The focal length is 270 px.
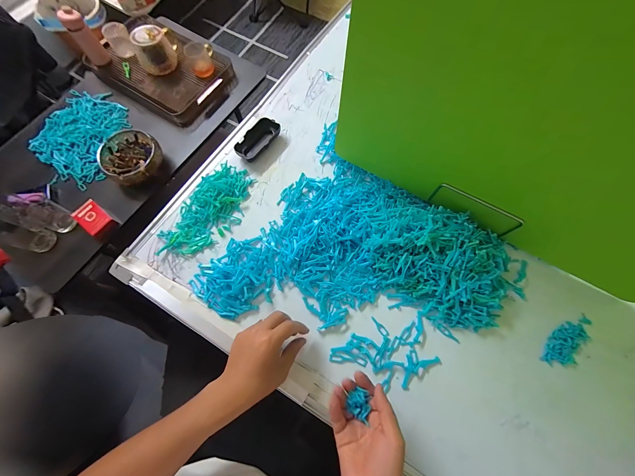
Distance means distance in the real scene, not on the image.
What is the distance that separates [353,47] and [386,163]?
0.760 ft

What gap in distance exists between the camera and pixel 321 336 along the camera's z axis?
0.46 metres

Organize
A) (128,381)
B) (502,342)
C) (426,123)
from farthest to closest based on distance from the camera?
(128,381) → (426,123) → (502,342)

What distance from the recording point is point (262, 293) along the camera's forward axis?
0.48 metres

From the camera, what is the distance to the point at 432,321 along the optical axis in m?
0.47

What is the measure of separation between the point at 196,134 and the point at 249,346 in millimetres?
623

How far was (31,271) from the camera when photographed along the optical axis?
65.5cm

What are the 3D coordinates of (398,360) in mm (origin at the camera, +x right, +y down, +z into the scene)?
(132, 201, 444)

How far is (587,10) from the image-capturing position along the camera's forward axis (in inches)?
17.30

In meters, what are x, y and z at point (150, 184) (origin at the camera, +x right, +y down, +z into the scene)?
(-0.417, -0.134, 0.681)

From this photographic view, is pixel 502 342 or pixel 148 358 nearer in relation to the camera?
pixel 502 342

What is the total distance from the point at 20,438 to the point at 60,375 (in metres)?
0.13

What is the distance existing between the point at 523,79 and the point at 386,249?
40.9 centimetres

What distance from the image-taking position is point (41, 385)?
25.20 inches

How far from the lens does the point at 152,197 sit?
704 millimetres

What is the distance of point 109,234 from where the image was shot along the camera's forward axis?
2.150 feet

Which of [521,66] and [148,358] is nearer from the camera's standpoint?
[521,66]

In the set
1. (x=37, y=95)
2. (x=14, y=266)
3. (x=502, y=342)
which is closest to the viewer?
(x=502, y=342)

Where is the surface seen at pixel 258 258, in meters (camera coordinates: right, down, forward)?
(-0.108, 0.037, 0.495)

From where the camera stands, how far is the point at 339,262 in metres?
0.50

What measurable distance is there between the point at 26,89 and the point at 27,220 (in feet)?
1.72

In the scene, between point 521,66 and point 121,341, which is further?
point 121,341

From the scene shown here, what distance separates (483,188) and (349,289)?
351 mm
